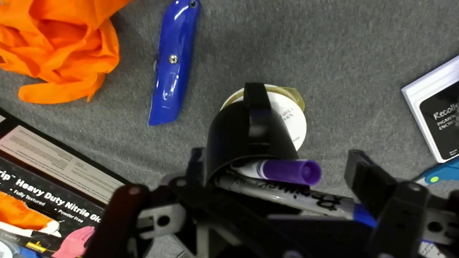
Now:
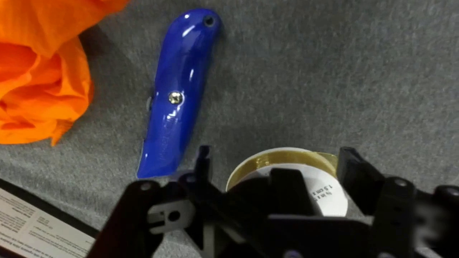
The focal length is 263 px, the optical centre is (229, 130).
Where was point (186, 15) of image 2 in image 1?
[177, 1]
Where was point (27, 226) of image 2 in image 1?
[69, 166]
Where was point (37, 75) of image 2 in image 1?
[88, 41]
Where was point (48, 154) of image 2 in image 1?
[82, 112]
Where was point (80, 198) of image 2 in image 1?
[106, 146]
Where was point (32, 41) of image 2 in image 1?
[88, 17]
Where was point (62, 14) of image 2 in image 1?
[108, 0]
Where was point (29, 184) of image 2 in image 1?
[68, 136]
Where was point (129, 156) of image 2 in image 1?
[142, 109]
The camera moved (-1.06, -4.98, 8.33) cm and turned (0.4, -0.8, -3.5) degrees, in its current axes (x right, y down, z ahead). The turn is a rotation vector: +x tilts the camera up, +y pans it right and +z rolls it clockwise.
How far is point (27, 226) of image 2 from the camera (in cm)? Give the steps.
Same point in image 1: (69, 166)
Lens distortion: small
Corrected for the turn = (69, 166) rotated by (-0.4, 0.8, 3.5) degrees = (72, 158)
Parallax in y = 158 - 226 = -68 px
Pixels from centre = 158 - 130 = 28 px
Depth = (focal length · move down - pixels from centre · move ahead) / parallax = (263 · (-4.98) - 28 · 8.33) / (-68) = (-1309.74 - 233.24) / (-68) = -1542.98 / (-68) = 22.7 cm
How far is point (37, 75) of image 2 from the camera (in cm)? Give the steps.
Same point in image 1: (88, 41)
Lens distortion: small
Corrected for the turn = (88, 41) rotated by (-0.4, 0.8, 3.5) degrees = (99, 35)
Parallax in x = 99 - 37 = 62 px
Pixels from centre = 99 - 229 = -130 px
Depth = (focal length · move right - pixels from centre · move ahead) / parallax = (263 · (-1.06) - (-130) · 8.33) / 62 = (-278.78 - (-1082.9)) / 62 = 804.12 / 62 = 13.0 cm
